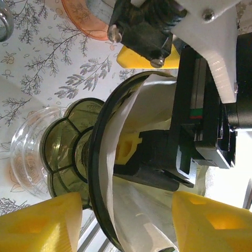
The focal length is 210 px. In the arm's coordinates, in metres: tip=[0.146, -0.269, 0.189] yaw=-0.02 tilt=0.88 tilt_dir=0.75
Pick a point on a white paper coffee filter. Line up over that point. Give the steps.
White paper coffee filter: at (145, 113)
Going straight down, the gripper lands at: (59, 182)
Gap right in the picture ≈ 0.030 m
Gap up in the picture ≈ 0.046 m
Picture right, in the arm's axes = (cos(yaw), sin(yaw)) = (cos(-0.02), sin(-0.02)) = (1.000, -0.020)
Picture up, in the arm's axes = (-sin(yaw), cos(yaw)) = (0.020, 1.000)
Move = gap right * picture right + gap up * picture up = 0.030 * (1.000, -0.020) + 0.046 * (0.020, 1.000) = (0.031, 0.045) m
New position = tip + move = (0.146, -0.269) + (0.031, 0.045) = (0.177, -0.224) m
Distance to move = sqrt(0.031^2 + 0.045^2) = 0.055 m
Lined up before the move (within 0.02 m)? 0.055 >= 0.02, so no
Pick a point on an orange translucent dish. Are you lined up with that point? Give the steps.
Orange translucent dish: at (82, 18)
Going straight down, the gripper lands at: (59, 182)
Gap right in the picture ≈ 0.066 m
Gap up in the picture ≈ 0.205 m
Picture right, in the arm's axes = (cos(yaw), sin(yaw)) = (cos(-0.02), sin(-0.02)) = (1.000, -0.020)
Picture up, in the arm's axes = (-sin(yaw), cos(yaw)) = (0.020, 1.000)
Move = gap right * picture right + gap up * picture up = 0.066 * (1.000, -0.020) + 0.205 * (0.020, 1.000) = (0.070, 0.204) m
New position = tip + move = (0.146, -0.269) + (0.070, 0.204) = (0.216, -0.065) m
Distance to move = sqrt(0.070^2 + 0.204^2) = 0.216 m
Lined up (within 0.02 m)? 0.216 >= 0.02, so no
